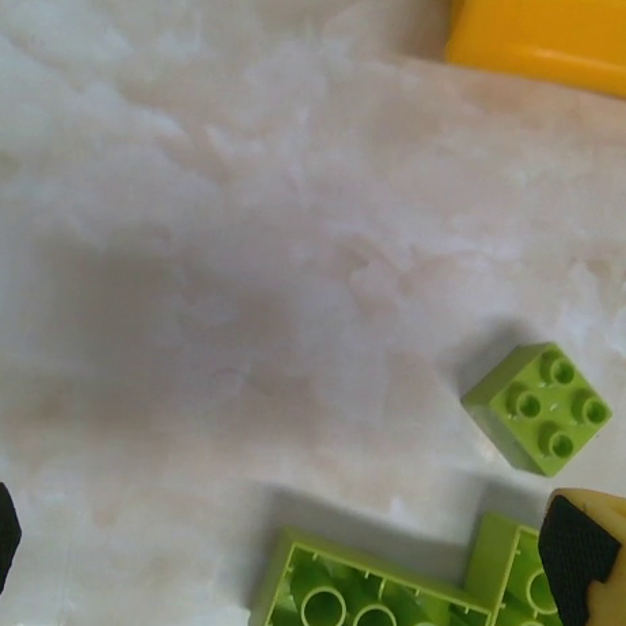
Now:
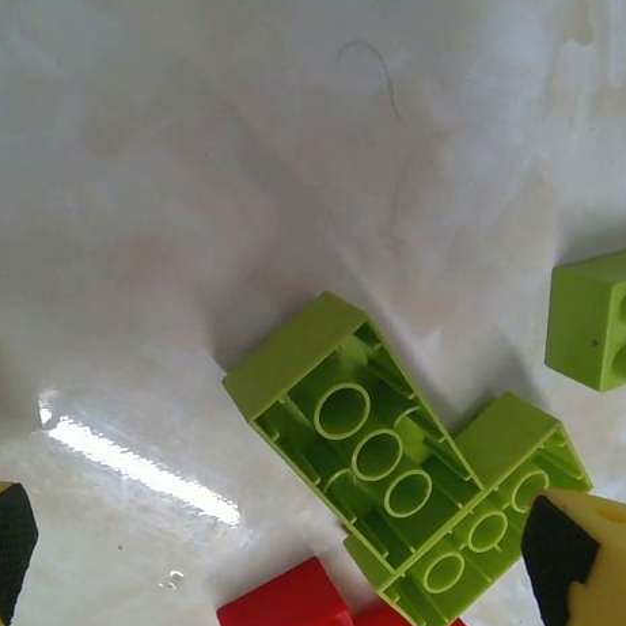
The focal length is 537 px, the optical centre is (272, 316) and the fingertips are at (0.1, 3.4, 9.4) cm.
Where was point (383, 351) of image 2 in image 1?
[322, 556]
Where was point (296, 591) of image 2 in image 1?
out of view
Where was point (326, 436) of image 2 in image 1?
out of view
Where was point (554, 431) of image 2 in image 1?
[519, 534]
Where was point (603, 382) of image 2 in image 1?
[545, 467]
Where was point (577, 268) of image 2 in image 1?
[480, 389]
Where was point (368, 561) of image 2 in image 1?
out of view
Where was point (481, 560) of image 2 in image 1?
out of view
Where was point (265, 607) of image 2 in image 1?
out of view
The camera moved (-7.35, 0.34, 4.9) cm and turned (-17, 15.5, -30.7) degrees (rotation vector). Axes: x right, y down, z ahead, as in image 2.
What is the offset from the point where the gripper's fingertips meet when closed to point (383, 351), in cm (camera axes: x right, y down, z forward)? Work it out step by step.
Same point in image 1: (322, 556)
Lens distortion: small
Without the rotation = (322, 556) rotated by (17, -15.5, 30.7) degrees = (99, 349)
Parallax in x = 99 - 383 = -284 px
Pixels from centre = 99 - 272 = -173 px
Depth = (focal length * move right - pixels from centre * move ahead) / parallax = (537 * (-7.35) - (-173) * 4.9) / (-284) = (-3946.95 - (-847.7)) / (-284) = -3099.25 / (-284) = 10.9 cm
Right of the camera = (x - centre x) * depth / focal length = (383 - 272) * 10.9 / 537 = 2.3 cm
Down from the camera = (y - centre y) * depth / focal length = (351 - 316) * 10.9 / 537 = 0.7 cm
Offset = (right, down, depth) - fingertips = (2.3, 0.7, 10.9) - (0.1, 3.4, 9.4) = (2.2, -2.7, 1.5) cm
Between the fingers? no
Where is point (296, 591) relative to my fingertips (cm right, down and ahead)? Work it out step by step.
Same point in image 1: out of view, so can't triangulate
Depth: about 14.3 cm
Right of the camera = (x - centre x) * depth / focal length = (296 - 272) * 14.3 / 537 = 0.6 cm
Down from the camera = (y - centre y) * depth / focal length = (591 - 316) * 14.3 / 537 = 7.3 cm
Offset = (right, down, depth) - fingertips = (0.6, 7.3, 14.3) - (0.1, 3.4, 9.4) = (0.5, 3.9, 4.9) cm
Between the fingers? no
